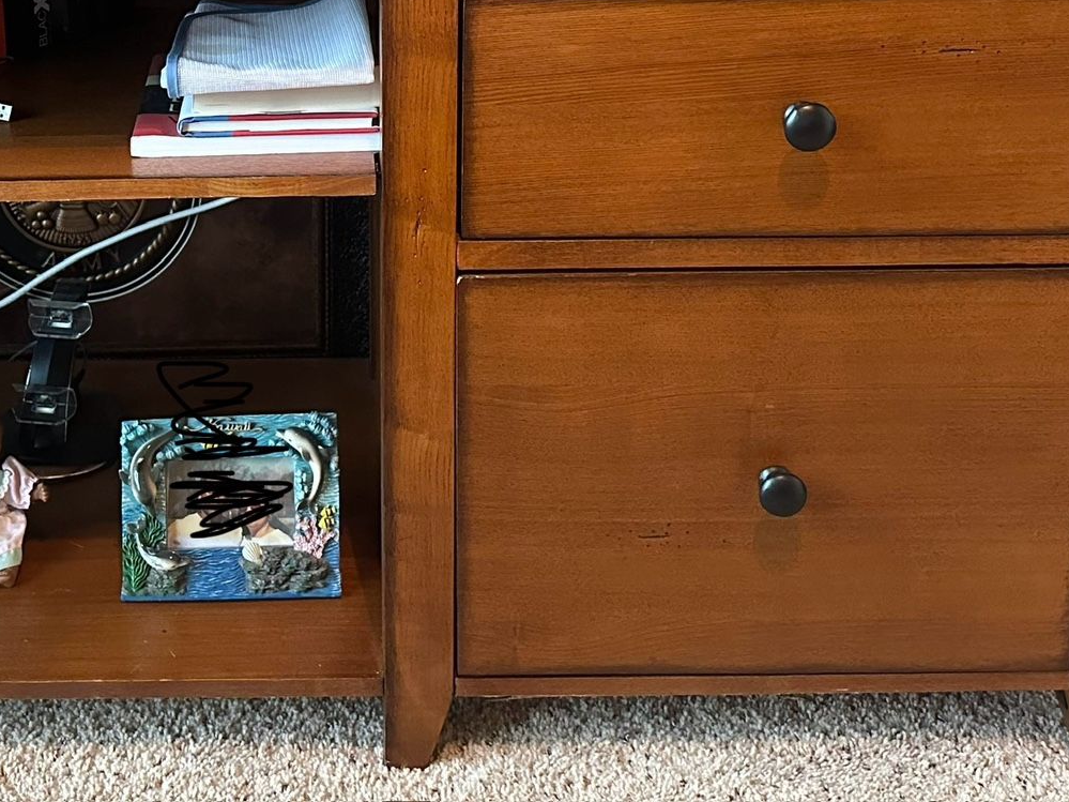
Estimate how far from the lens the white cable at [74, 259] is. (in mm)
1620 mm
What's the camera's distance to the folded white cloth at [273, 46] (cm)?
139.0 cm
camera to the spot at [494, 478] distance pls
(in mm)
1339 mm
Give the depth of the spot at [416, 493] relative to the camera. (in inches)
52.7 in
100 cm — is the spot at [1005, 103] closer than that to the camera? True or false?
false
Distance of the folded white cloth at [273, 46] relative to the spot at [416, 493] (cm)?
27.2 cm
